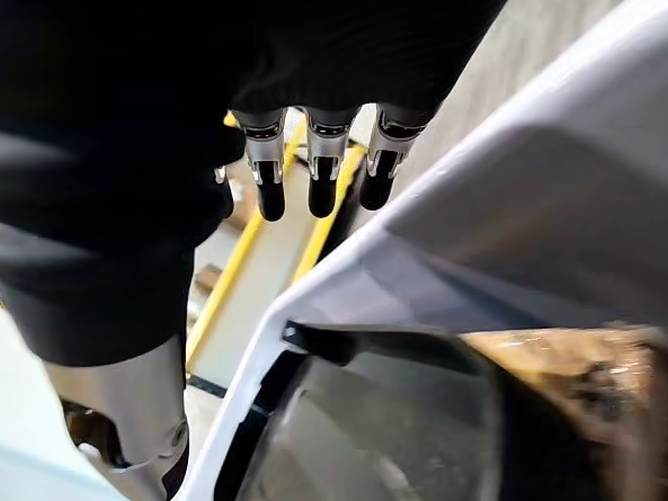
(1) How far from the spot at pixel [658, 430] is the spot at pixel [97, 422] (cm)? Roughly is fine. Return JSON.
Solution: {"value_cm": 18}
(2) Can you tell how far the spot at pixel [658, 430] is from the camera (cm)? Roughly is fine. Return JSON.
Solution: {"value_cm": 11}
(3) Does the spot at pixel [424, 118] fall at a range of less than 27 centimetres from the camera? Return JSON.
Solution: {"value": true}
